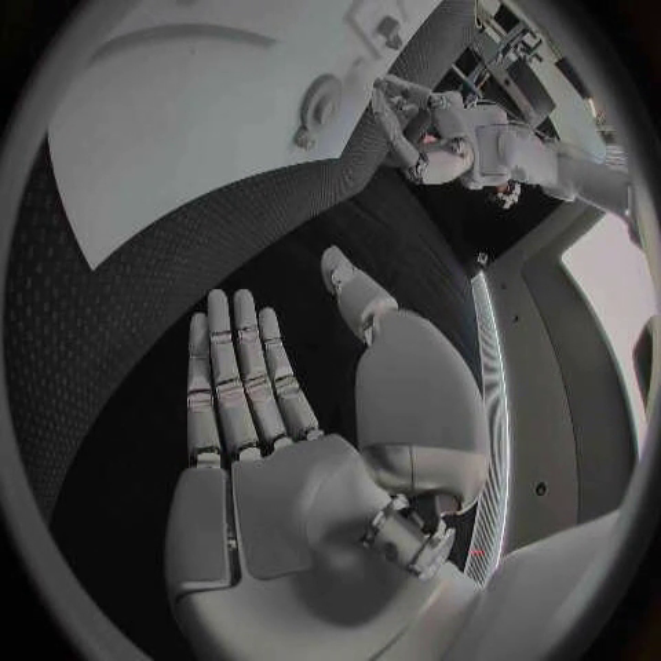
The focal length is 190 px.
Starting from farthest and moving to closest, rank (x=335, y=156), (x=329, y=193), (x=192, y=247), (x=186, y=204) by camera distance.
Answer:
(x=329, y=193)
(x=335, y=156)
(x=192, y=247)
(x=186, y=204)

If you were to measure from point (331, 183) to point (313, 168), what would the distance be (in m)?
0.139

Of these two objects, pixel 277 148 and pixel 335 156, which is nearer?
pixel 277 148

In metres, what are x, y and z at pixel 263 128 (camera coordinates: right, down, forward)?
(-0.059, -0.153, 0.130)

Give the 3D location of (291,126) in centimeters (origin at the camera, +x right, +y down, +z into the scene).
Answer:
(-3.8, -17.9, 15.4)

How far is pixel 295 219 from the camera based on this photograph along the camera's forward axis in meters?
0.369

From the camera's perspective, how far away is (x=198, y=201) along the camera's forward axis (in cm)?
13.4

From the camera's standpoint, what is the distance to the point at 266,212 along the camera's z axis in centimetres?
25.6

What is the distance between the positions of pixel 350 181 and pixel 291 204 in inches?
11.44

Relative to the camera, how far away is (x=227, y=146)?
0.378 ft

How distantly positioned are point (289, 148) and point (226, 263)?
0.160 metres

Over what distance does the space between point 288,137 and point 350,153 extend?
24.3cm

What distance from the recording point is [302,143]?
0.177m

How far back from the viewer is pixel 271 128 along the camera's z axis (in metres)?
0.138

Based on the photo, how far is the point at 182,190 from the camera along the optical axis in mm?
108

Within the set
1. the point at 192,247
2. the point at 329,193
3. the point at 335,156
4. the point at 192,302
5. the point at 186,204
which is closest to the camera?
the point at 186,204

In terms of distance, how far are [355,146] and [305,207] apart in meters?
0.165

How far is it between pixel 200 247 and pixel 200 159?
0.092 meters

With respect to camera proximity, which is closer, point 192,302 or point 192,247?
point 192,247

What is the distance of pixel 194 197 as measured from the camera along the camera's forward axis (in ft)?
0.407

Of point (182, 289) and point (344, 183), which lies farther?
point (344, 183)

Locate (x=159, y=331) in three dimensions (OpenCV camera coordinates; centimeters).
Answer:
(-21.9, 0.2, 18.4)

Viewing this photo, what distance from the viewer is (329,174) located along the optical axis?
13.43 inches
